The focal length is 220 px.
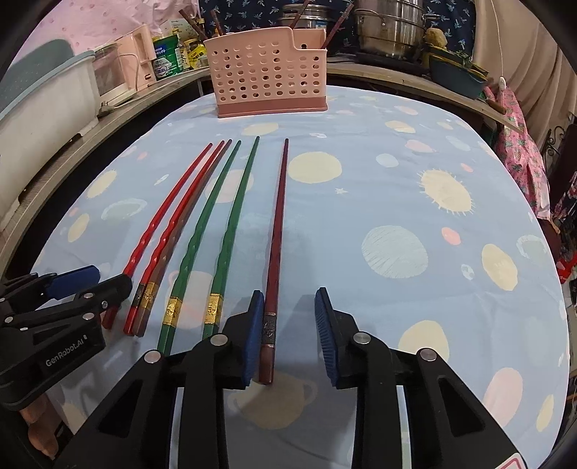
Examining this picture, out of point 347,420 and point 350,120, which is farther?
point 350,120

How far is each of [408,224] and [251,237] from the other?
122 mm

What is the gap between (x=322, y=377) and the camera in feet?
0.33

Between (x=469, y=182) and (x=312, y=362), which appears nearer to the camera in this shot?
(x=312, y=362)

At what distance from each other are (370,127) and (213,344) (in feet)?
1.01

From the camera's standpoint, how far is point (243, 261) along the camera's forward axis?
5.87 inches

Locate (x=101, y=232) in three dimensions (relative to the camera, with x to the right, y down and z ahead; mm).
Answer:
(-208, -11, 181)

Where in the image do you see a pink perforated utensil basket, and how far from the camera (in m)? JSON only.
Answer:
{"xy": [268, 75], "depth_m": 0.268}

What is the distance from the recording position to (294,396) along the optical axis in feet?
0.31

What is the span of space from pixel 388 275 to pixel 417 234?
4.7cm

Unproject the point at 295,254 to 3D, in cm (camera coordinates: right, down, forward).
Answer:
(0.4, 0.8, 15.0)

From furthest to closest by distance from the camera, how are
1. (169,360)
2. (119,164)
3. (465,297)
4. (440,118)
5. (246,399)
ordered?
(440,118) > (119,164) > (465,297) > (246,399) > (169,360)

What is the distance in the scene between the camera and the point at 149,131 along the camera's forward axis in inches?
13.52

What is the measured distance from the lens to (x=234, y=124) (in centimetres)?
29.7

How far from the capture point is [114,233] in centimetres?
17.7

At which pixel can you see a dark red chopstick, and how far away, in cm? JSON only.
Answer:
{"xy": [277, 216], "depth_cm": 17.1}

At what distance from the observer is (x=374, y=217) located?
16.6 centimetres

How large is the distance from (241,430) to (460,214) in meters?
0.23

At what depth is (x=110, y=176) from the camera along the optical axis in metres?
0.25
